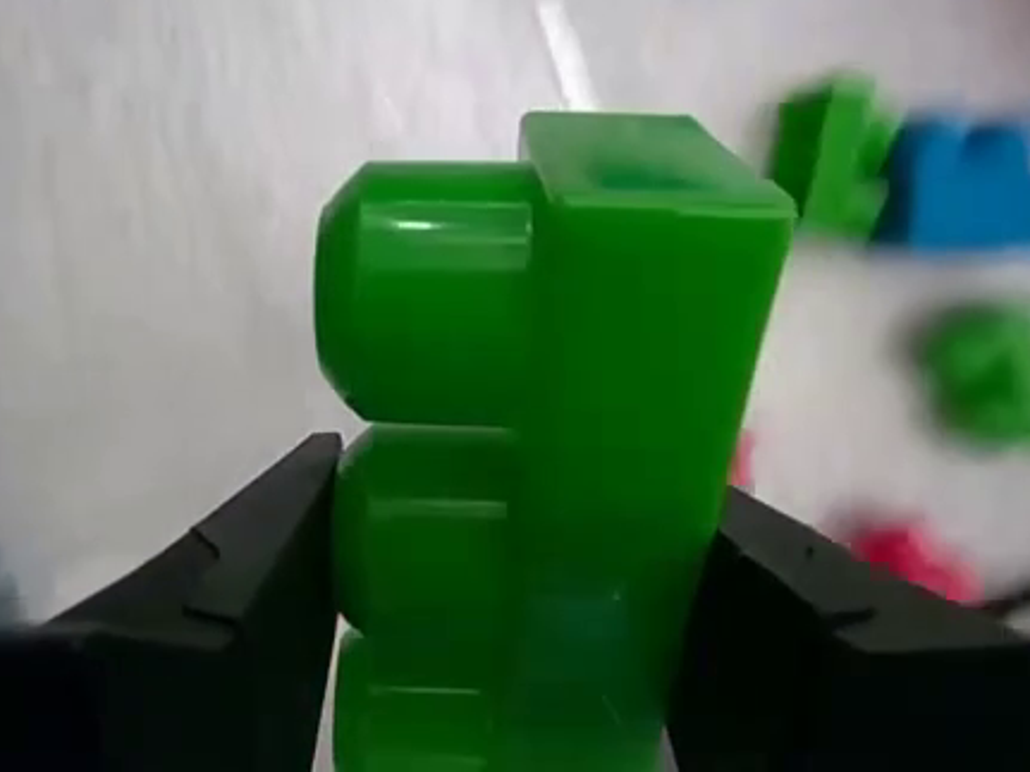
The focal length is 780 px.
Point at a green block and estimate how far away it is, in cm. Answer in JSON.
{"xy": [992, 362], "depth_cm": 32.3}
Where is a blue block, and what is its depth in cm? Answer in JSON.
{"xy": [971, 182], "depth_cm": 31.2}
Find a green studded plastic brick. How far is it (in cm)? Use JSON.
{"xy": [837, 130], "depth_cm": 31.0}
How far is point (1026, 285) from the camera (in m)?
0.350
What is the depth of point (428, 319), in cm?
7.3
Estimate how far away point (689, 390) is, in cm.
7.0
